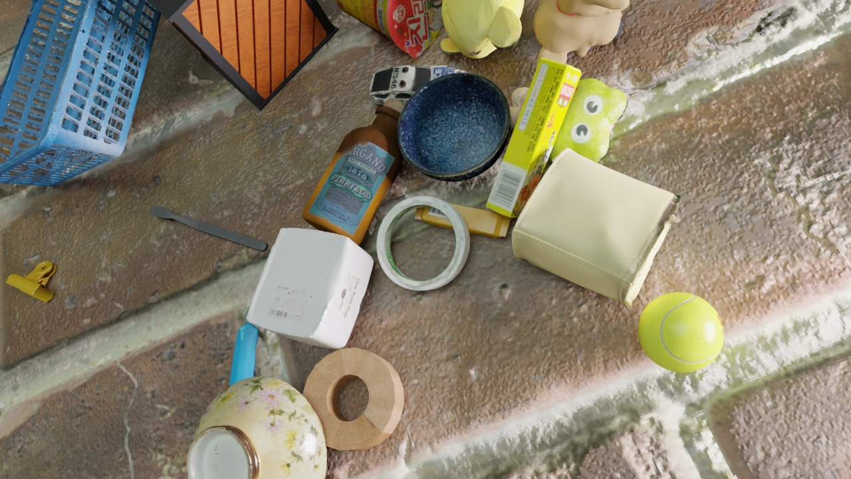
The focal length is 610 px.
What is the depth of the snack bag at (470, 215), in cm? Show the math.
Edges: (415, 210), (508, 227)
Actual size ≈ 9.5 cm
Apparent size = √((508 − 415)² + (227 − 210)²) = 95 px
Distance = focal length × actual size / apparent size = 610 × 9.5 / 95 = 61.0 cm
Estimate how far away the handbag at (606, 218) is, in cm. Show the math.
Edges: (531, 194), (658, 251)
Actual size ≈ 12.5 cm
Apparent size = √((658 − 531)² + (251 − 194)²) = 139 px
Distance = focal length × actual size / apparent size = 610 × 12.5 / 139 = 54.9 cm
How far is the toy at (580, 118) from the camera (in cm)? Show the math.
Edges: (512, 103), (628, 103)
Actual size ≈ 11.6 cm
Apparent size = 628 − 512 = 116 px
Distance = focal length × actual size / apparent size = 610 × 11.6 / 116 = 61.0 cm
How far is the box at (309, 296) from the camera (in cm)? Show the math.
Edges: (331, 232), (293, 340)
Actual size ≈ 11.6 cm
Apparent size = √((331 − 293)² + (340 − 232)²) = 114 px
Distance = focal length × actual size / apparent size = 610 × 11.6 / 114 = 62.1 cm
